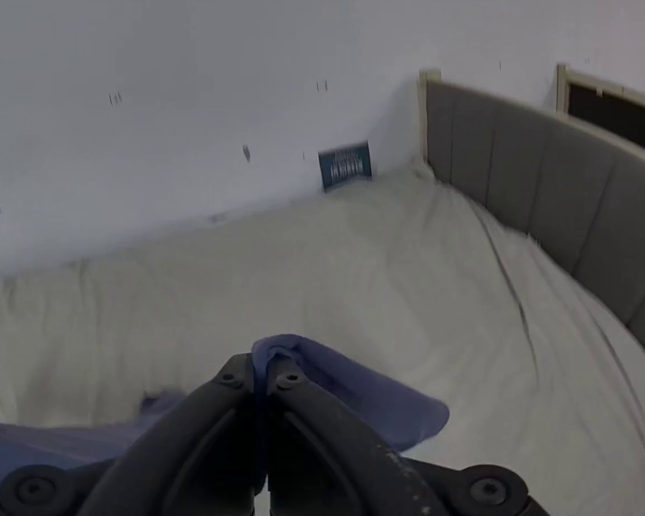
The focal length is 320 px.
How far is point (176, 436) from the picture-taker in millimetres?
62

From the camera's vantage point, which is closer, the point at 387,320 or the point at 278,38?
the point at 387,320

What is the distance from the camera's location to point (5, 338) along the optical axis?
56.1cm

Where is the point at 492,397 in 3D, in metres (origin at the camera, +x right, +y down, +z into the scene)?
(0.261, 0.214, 0.421)

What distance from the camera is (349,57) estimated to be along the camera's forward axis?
0.829m

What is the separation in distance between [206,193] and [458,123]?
77.7 cm

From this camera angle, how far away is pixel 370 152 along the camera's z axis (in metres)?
1.031

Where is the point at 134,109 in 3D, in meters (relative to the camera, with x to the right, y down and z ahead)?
(-0.528, -0.422, 0.734)

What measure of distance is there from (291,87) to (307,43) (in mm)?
139

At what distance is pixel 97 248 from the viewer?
0.941 meters

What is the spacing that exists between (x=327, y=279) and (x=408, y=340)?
0.224 metres

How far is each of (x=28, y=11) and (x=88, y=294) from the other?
87.2 centimetres

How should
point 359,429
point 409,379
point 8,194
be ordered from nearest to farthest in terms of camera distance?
point 359,429
point 409,379
point 8,194

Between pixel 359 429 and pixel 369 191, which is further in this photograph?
pixel 369 191

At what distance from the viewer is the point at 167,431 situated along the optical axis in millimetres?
63

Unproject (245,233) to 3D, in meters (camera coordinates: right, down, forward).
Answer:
(-0.210, -0.066, 0.855)

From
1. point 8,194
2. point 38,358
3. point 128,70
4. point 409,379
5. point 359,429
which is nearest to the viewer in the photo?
point 359,429

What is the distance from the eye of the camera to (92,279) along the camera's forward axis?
29.79 inches

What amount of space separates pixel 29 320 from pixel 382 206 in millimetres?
1053

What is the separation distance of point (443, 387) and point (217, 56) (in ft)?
3.037

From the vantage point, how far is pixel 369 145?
1014mm

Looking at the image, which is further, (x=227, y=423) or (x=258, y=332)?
(x=258, y=332)

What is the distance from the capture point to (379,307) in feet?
1.954
